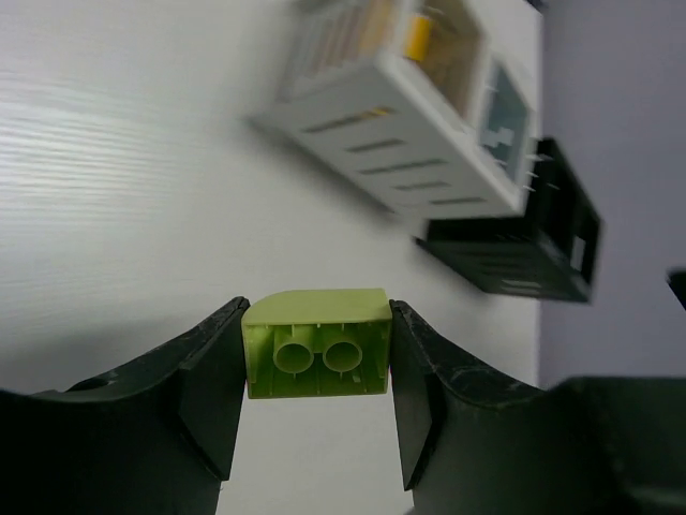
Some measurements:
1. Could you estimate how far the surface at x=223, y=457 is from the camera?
11.3 centimeters
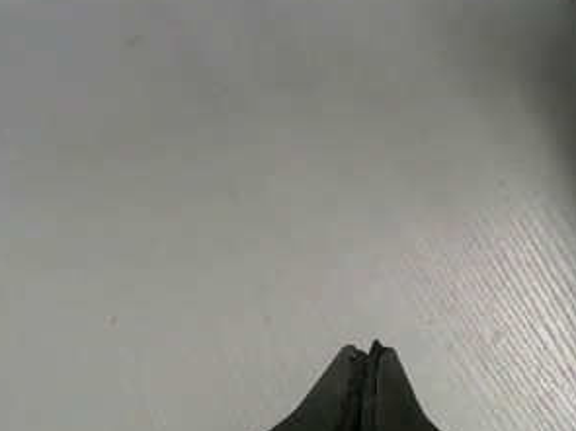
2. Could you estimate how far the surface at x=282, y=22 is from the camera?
39.3 centimeters
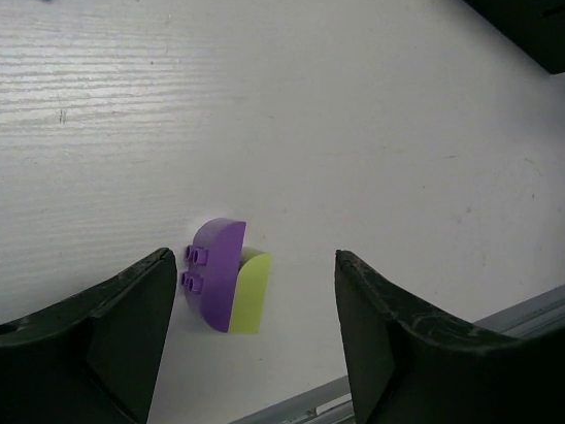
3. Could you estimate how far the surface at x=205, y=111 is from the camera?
24.6 centimeters
